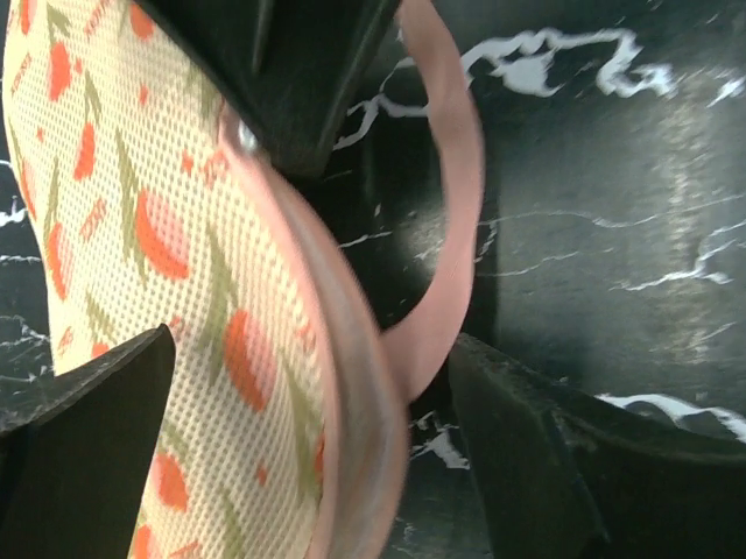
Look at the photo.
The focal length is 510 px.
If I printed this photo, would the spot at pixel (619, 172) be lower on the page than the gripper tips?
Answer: No.
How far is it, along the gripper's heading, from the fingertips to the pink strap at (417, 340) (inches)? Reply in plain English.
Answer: Depth-wise, along the approach, the pink strap at (417, 340) lies in front of the fingers by 1.0 in.
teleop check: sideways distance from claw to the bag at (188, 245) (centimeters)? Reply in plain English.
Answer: The lateral move that lines the hand up with the bag at (188, 245) is 3.6 cm left.
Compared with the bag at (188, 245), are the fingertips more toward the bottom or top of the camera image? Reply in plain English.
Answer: The fingertips are closer to the bottom edge than the bag at (188, 245).
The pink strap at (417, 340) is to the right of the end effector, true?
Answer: Yes.
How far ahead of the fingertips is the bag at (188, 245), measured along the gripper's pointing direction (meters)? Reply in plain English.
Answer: The remaining forward travel before the fingers are even with the bag at (188, 245) is 0.023 m.
